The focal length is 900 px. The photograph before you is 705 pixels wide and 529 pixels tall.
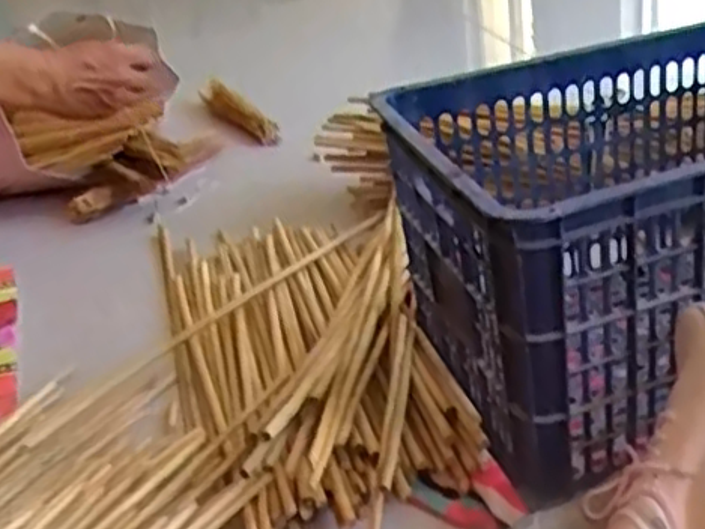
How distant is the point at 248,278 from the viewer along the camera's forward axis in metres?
1.15

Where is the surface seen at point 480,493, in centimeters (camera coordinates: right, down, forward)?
(10.9, 19.6, 76.0)

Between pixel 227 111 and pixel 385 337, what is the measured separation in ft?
3.15

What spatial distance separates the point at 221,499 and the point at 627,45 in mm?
594

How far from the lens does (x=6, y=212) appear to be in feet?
5.19

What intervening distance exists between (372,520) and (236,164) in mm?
932

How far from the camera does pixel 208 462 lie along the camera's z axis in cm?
82.5

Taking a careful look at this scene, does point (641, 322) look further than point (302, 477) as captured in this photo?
No

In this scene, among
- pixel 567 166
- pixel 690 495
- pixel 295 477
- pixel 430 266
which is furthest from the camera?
pixel 567 166

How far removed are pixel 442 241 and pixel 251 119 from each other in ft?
3.15

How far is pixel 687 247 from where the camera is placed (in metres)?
0.65

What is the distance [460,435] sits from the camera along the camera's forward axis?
0.79 meters

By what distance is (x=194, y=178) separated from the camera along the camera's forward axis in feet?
5.02

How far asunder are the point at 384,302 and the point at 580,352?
34.5cm

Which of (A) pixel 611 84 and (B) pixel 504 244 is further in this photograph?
(A) pixel 611 84

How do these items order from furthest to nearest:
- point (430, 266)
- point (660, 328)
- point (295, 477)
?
1. point (430, 266)
2. point (295, 477)
3. point (660, 328)

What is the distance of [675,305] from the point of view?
673mm

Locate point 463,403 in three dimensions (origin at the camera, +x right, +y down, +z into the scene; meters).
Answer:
(0.104, 0.129, 0.827)

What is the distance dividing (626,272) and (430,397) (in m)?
0.28

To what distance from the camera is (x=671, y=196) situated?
624 millimetres

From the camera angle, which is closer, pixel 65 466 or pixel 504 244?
pixel 504 244

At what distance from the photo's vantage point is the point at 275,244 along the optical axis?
1188 millimetres

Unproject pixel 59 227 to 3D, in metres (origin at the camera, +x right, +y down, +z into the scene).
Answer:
(-0.477, -0.061, 1.548)
